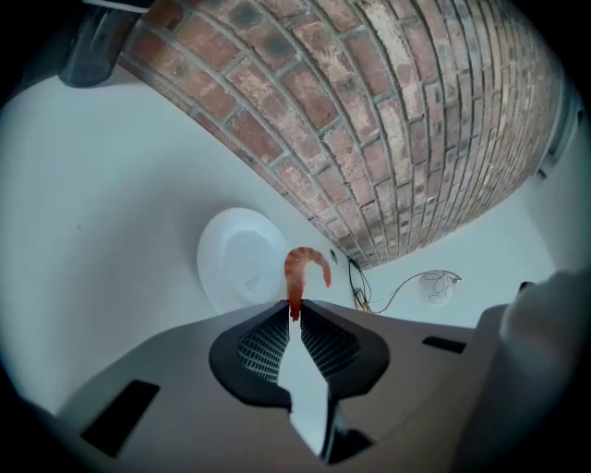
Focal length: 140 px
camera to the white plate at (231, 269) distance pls 14.2 centimeters or so.
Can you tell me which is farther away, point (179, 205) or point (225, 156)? Point (225, 156) is farther.
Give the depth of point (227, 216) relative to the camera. I'd estimate 15.6 centimeters.
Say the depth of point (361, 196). Roughly 35.0 centimeters from the viewpoint.
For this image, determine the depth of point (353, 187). 32.7 centimeters, roughly.
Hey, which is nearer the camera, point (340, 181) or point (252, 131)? Point (252, 131), it seems.
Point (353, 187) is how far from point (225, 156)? Looks like 29.2 centimeters.
